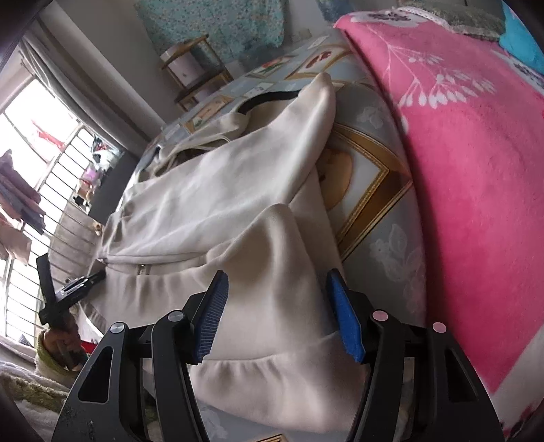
The nearer to the camera, of the spot at pixel <306, 177> and the spot at pixel <340, 50>, is the spot at pixel <306, 177>.
The z-distance from the camera to the spot at pixel <183, 304> is 16.5 centimeters.
Of the spot at pixel <330, 214> and the spot at pixel <396, 86>, the one with the larger depth is the spot at pixel <396, 86>.
Seen from the camera, the spot at pixel <342, 210> lies at a depth of 14.0 centimeters.
A straight line from the spot at pixel <183, 304> to the spot at pixel <340, 50> would be 44.2 centimeters long.
